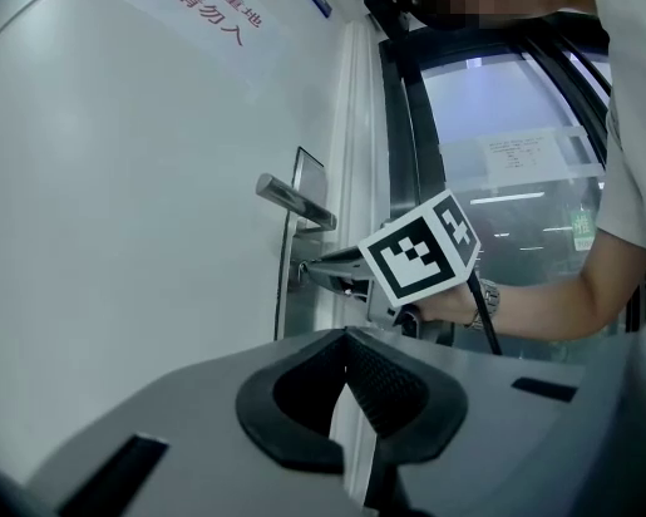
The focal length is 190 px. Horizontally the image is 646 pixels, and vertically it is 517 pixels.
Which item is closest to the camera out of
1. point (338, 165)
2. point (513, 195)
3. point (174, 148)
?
point (174, 148)

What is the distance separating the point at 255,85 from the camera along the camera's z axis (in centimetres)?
20.5

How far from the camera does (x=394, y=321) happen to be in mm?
168

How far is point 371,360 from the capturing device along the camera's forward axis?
0.085 metres

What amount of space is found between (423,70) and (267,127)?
1.107 meters

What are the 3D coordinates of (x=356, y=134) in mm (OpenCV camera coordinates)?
(74, -282, 374)

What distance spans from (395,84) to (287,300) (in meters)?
1.060

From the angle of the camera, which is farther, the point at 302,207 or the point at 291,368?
the point at 302,207

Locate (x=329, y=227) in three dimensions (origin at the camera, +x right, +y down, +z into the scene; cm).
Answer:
(0.8, -4.2, 25.4)

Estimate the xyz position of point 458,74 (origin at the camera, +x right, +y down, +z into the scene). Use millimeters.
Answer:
(657, -903, 542)

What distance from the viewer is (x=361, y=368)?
92mm

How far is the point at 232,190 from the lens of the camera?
20.1 centimetres

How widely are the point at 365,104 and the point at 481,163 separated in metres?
0.480

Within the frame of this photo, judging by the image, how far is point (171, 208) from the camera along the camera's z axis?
15.2 cm

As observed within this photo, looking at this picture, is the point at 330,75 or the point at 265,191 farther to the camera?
the point at 330,75

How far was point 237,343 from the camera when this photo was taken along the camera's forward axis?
0.205m

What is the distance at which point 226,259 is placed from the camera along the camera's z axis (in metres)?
0.199

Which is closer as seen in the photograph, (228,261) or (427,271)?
(427,271)

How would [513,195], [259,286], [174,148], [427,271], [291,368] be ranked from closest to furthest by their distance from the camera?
[291,368]
[427,271]
[174,148]
[259,286]
[513,195]

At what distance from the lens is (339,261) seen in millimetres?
258

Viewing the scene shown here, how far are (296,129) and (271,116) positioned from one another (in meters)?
0.054

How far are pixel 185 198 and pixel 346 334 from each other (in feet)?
0.615

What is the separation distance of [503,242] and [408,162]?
0.447 m
